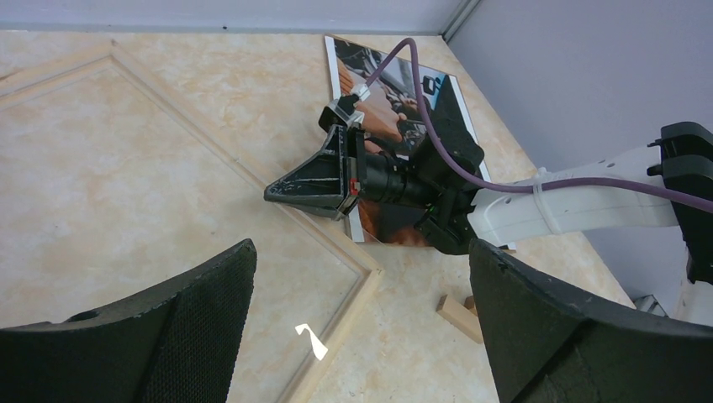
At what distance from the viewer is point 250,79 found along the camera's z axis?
20.67 inches

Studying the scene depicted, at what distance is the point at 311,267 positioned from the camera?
429mm

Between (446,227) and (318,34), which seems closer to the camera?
(446,227)

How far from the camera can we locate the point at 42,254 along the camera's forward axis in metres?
0.320

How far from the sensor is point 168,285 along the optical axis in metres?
0.096

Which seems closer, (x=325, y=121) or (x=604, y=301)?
(x=604, y=301)

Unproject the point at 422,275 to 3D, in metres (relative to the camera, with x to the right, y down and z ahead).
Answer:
(0.082, 0.101, 0.495)

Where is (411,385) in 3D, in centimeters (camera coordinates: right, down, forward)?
(5.6, 21.1, 41.4)

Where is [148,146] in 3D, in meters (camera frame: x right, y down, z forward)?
(-0.244, -0.063, 0.410)

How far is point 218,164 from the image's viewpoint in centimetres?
43.9

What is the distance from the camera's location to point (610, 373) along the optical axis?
6.4cm

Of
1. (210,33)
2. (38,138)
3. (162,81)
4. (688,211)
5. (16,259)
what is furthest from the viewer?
(210,33)

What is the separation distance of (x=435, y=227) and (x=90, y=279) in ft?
1.150

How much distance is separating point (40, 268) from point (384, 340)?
1.129ft

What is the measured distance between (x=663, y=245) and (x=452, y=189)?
54.9cm

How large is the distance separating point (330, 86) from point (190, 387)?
0.554m

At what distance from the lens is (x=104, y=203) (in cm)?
36.2

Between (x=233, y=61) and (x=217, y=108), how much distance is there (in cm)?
9.6

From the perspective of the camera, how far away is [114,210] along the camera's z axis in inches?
14.32

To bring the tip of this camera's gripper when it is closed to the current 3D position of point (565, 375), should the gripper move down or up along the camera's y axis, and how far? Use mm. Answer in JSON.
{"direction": "down", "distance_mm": 19}

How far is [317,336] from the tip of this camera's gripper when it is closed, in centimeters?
28.0

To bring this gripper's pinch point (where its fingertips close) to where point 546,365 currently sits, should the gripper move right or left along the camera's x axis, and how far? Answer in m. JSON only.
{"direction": "right", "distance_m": 0.044}

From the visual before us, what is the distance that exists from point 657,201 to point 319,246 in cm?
33.7

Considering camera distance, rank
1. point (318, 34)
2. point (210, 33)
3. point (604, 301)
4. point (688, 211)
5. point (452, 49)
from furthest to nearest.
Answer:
point (452, 49) → point (318, 34) → point (210, 33) → point (688, 211) → point (604, 301)

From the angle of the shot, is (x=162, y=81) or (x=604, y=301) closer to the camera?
(x=604, y=301)

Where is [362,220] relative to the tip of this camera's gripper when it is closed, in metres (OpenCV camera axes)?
(0.000, 0.006, 0.339)

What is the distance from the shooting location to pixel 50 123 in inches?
14.77
